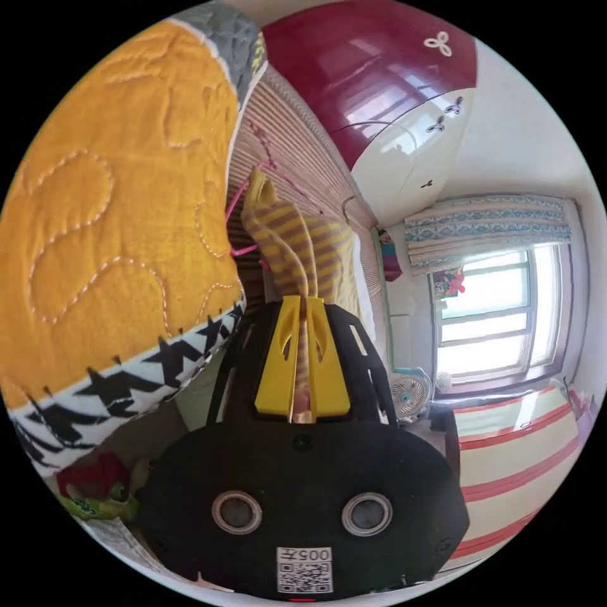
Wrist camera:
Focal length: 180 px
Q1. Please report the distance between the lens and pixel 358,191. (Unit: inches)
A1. 29.2 inches

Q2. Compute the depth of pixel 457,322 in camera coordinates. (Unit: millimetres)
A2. 1655 millimetres

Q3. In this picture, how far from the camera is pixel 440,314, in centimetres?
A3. 170.4 centimetres

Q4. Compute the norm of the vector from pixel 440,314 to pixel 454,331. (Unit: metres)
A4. 0.332 metres

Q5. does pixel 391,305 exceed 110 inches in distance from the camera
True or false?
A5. false

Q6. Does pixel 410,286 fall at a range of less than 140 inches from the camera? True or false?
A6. true

